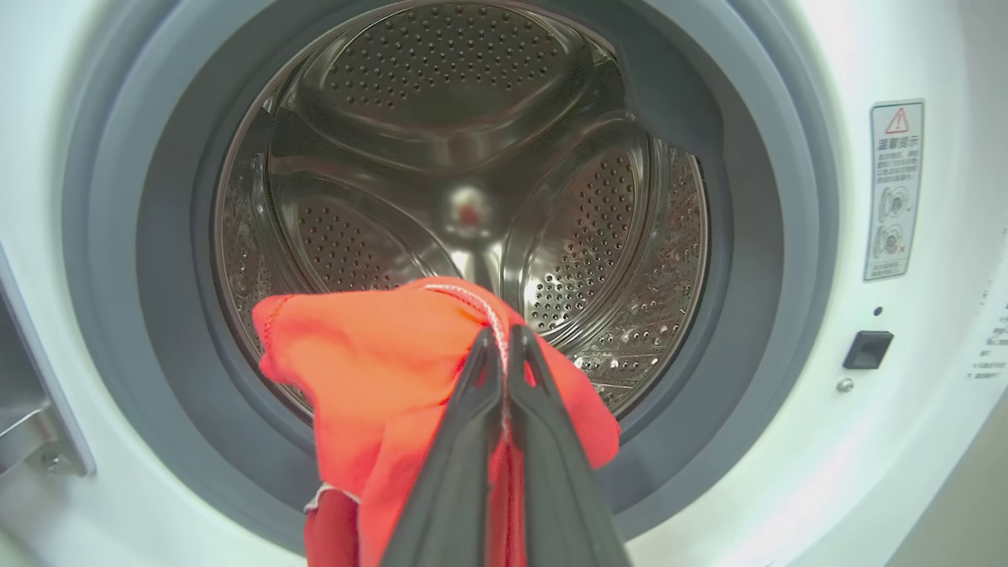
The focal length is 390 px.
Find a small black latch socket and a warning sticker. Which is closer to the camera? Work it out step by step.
Small black latch socket: at (865, 351), depth ~ 16.6 cm
Warning sticker: at (894, 188), depth ~ 14.0 cm
Comparison: 14.0 < 16.6
Answer: warning sticker
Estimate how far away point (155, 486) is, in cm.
16.7
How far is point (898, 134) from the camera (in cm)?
13.2
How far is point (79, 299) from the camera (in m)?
0.132
